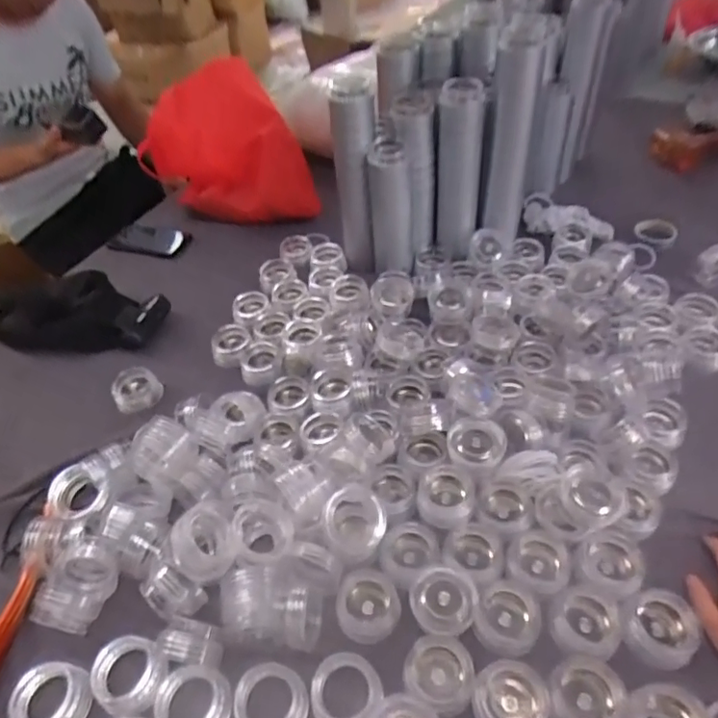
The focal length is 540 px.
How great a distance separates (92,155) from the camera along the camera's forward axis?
4.459ft

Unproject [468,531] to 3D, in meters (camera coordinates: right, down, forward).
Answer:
(0.117, 0.184, 0.580)

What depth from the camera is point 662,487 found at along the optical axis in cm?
60.1

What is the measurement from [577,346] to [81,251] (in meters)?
1.227

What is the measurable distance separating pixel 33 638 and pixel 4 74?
1065mm

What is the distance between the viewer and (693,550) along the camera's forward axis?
57.8cm

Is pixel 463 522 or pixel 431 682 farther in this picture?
pixel 463 522

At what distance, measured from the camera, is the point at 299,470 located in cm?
57.1

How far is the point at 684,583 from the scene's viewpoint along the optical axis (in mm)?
547

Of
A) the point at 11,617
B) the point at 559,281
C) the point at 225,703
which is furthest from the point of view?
the point at 559,281

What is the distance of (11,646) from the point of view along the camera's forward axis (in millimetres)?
537

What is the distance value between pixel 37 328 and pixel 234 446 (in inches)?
18.35

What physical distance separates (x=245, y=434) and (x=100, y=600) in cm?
23.7

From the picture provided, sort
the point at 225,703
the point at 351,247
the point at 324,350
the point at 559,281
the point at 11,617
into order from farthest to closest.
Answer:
the point at 351,247 → the point at 559,281 → the point at 324,350 → the point at 11,617 → the point at 225,703

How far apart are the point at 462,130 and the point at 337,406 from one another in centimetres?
53.3

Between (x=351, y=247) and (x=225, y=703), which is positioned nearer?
(x=225, y=703)

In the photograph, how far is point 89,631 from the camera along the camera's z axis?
0.548 m

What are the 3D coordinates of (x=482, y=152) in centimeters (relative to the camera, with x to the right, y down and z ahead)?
(23.3, -38.8, 102.1)

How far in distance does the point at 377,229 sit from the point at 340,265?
8.7cm

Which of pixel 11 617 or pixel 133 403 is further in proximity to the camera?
pixel 133 403

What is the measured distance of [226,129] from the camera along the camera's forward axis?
991 mm

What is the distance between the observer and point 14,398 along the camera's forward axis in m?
0.780

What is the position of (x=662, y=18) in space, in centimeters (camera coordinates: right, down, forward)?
(86.8, -97.3, 155.2)
